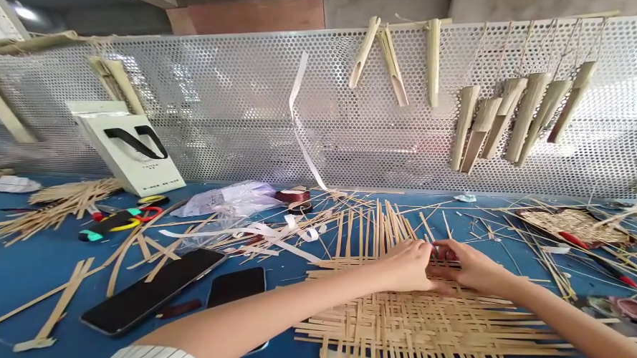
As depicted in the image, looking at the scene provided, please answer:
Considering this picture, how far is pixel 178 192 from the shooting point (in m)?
0.83

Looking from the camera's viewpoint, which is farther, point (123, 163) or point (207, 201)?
point (123, 163)

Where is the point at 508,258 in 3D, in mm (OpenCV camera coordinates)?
(335, 186, 336)

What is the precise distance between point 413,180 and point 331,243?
0.39 m

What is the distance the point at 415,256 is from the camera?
300 mm

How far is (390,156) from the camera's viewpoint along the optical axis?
2.230 feet

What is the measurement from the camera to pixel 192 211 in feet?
2.03

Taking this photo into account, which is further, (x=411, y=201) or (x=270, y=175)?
(x=270, y=175)

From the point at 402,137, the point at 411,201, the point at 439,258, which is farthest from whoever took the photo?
the point at 402,137

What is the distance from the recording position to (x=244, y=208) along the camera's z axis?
0.58 metres

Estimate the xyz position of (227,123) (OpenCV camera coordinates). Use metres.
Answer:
(-0.271, -0.228, 0.779)

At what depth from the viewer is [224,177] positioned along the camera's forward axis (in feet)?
2.77

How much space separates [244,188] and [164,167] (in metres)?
0.33

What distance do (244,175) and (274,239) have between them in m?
0.42

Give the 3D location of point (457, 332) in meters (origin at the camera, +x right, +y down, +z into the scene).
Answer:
(0.163, 0.241, 0.225)

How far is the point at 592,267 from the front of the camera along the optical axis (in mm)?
294

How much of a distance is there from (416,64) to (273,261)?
0.62 meters

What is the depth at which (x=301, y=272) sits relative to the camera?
36.3 centimetres

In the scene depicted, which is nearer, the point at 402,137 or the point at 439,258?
the point at 439,258

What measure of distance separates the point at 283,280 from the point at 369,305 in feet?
0.46

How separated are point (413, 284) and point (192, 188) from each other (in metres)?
0.80

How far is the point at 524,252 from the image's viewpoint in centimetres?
34.5

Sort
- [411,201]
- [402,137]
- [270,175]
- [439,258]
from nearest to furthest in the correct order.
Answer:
[439,258]
[411,201]
[402,137]
[270,175]
